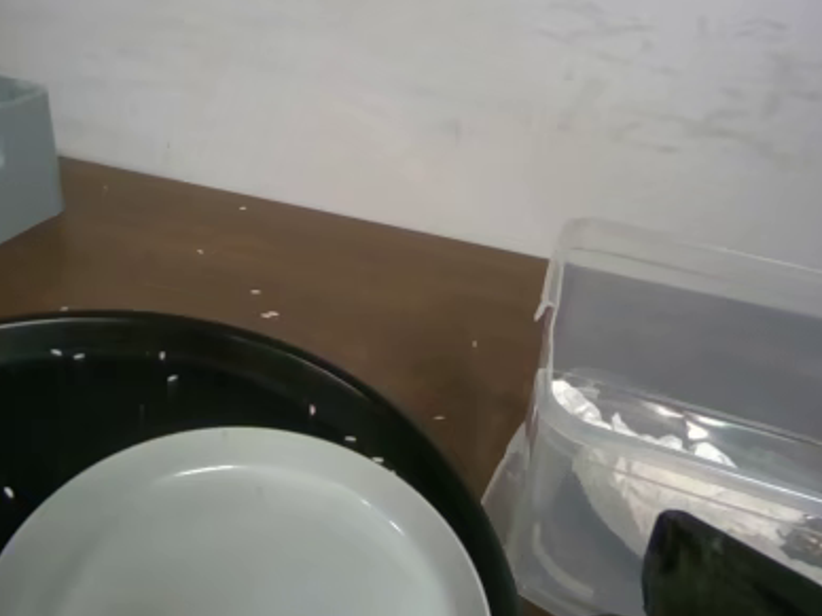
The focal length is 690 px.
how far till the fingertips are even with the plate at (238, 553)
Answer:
Approx. 14.6 cm
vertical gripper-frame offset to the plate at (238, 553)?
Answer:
15.1 cm down
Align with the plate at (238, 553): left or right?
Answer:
Left
